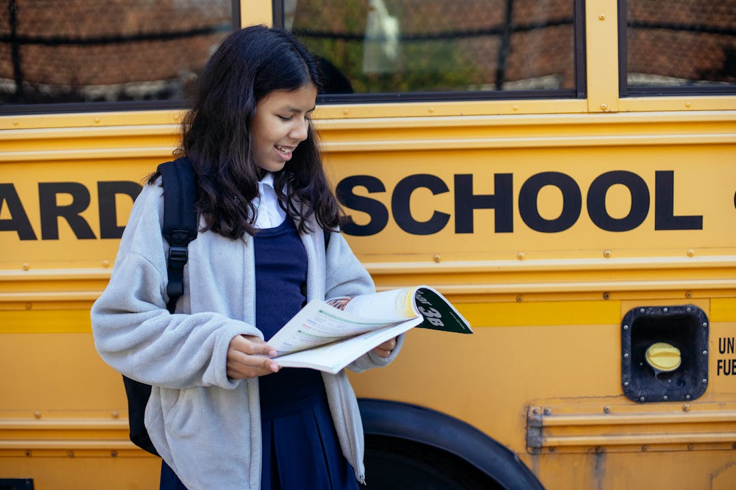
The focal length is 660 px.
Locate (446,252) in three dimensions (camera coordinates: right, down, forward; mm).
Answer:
(200, 18, 1679)

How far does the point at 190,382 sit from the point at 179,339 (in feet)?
0.26

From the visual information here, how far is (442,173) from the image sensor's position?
5.44ft

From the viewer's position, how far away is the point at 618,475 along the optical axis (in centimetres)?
172

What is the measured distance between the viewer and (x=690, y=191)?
5.40 ft

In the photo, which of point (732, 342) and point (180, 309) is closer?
point (180, 309)

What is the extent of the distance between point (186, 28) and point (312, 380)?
98cm

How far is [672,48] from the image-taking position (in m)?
1.66

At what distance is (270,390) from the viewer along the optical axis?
1.26 m

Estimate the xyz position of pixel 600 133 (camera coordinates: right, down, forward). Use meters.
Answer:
(0.58, -0.28, 1.64)

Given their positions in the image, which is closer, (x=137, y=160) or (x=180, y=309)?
(x=180, y=309)

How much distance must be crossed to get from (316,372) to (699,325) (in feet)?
3.36

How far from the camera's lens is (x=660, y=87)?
166 cm

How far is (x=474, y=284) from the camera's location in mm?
1678

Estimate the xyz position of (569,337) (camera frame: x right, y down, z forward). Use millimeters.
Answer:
(517, 236, 1680)

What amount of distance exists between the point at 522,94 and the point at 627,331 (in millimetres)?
664

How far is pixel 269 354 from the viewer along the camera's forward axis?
1.09 meters

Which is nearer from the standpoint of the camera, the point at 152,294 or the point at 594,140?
the point at 152,294

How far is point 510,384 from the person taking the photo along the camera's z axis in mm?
1695

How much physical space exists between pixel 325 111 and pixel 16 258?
2.93 feet

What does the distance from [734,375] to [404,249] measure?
917 millimetres
